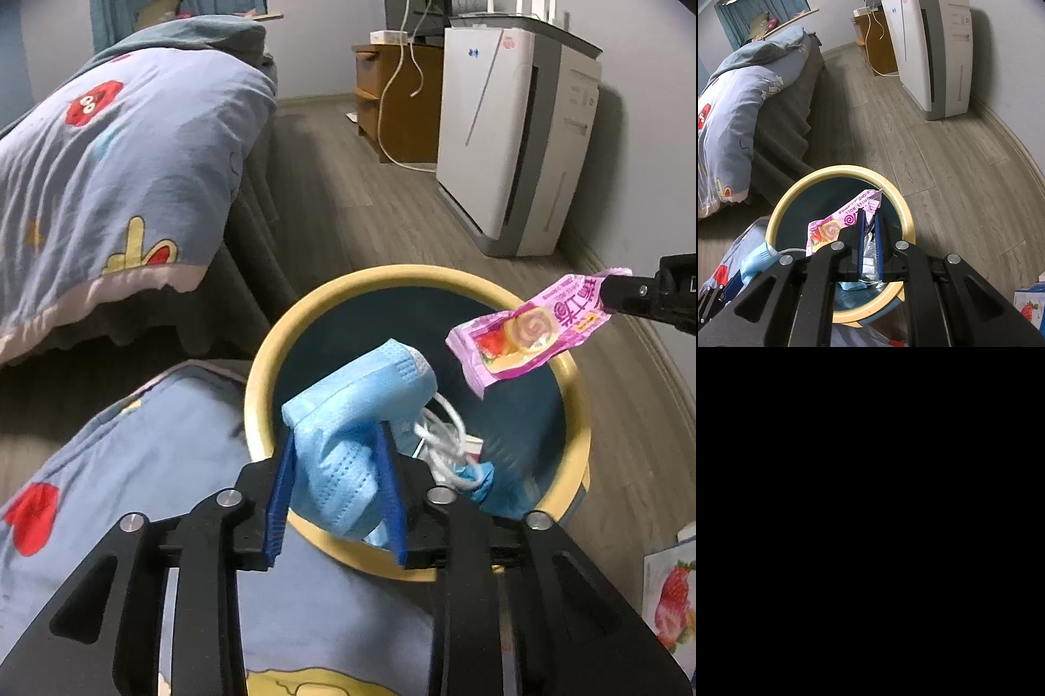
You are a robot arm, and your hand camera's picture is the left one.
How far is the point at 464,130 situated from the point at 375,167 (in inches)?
19.81

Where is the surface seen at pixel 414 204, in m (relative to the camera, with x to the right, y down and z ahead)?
(0.206, -0.436, 0.921)

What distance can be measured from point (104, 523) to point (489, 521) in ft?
0.89

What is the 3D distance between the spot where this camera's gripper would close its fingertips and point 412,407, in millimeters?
34

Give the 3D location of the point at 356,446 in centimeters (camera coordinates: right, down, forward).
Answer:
(0.3, 3.5, 11.4)

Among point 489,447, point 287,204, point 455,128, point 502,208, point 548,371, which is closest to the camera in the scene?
point 548,371

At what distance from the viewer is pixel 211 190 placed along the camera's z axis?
210mm

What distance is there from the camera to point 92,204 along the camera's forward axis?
7.69 inches

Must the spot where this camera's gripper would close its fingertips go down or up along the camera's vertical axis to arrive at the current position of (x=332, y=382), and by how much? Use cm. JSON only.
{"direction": "up", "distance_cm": 2.4}

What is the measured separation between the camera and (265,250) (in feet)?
1.34

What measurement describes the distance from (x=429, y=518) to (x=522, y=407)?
26.8cm

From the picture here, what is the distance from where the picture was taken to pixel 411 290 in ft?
1.00

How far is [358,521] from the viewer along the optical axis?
10.7cm

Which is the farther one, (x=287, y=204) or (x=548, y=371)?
(x=287, y=204)

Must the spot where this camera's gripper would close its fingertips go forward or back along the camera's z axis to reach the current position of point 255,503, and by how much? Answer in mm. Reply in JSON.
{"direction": "back", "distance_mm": 56}

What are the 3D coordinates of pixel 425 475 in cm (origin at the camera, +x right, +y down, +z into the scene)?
(2.2, 3.6, 8.6)

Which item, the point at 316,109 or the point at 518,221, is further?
the point at 316,109

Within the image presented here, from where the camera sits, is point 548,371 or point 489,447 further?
point 489,447

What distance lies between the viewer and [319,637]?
143 millimetres

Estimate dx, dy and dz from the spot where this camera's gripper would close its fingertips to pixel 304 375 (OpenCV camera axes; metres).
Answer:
(-0.034, -0.012, 0.157)

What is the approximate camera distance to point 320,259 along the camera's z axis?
750 mm

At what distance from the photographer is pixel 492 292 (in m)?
0.28

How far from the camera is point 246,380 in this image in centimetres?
34.6

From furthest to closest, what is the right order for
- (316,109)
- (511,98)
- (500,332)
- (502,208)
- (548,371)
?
1. (316,109)
2. (502,208)
3. (511,98)
4. (548,371)
5. (500,332)

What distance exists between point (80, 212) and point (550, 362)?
0.44m

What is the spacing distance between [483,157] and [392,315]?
0.59 meters

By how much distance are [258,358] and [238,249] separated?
7.94 inches
